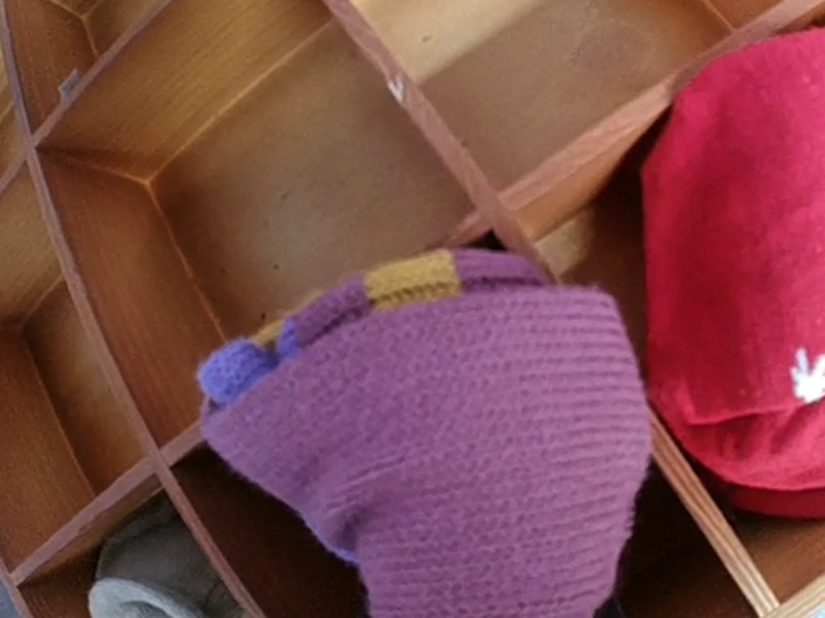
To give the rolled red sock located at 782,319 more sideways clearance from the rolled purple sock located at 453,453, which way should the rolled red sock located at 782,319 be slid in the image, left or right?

Right.

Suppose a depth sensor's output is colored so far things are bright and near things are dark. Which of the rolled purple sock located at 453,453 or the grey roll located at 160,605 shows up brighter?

The grey roll.

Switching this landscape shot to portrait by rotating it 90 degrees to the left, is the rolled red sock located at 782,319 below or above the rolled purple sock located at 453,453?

Above.

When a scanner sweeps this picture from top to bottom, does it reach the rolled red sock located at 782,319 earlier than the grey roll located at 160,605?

Yes.

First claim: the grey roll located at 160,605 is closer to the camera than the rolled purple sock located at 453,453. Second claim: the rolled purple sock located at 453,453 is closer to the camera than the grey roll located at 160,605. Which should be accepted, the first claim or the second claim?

The second claim.

